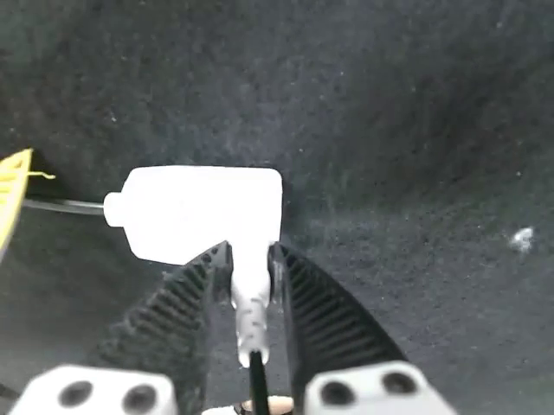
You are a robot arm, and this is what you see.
Need depth of the plug located at (251, 298) from the camera. Give it in mm.

114mm.

Which one is less deep in the scene, the surface at (160, 41) or the white socket located at (201, 212)?

The surface at (160, 41).

How far back from the lens is the surface at (108, 150)? Give it in mm.

125mm.

How far apart are the white socket located at (201, 212) and the surface at (116, 79) in real space, point to point? Give it in mm.

46mm.

Estimate how far from the lens the surface at (236, 97) is. Give it in mm.

110mm.

The surface at (108, 150) from the plug located at (251, 298), distance? Give it in mm.

65mm.

